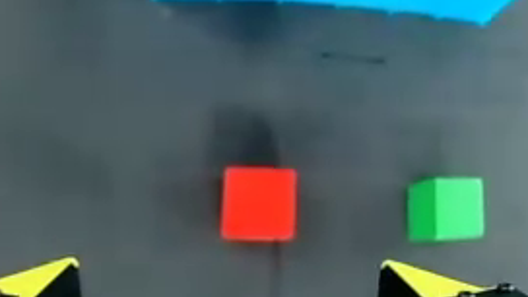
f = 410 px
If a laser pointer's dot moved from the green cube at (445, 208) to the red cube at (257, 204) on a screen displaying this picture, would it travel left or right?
left
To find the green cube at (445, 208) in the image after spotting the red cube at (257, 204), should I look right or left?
right
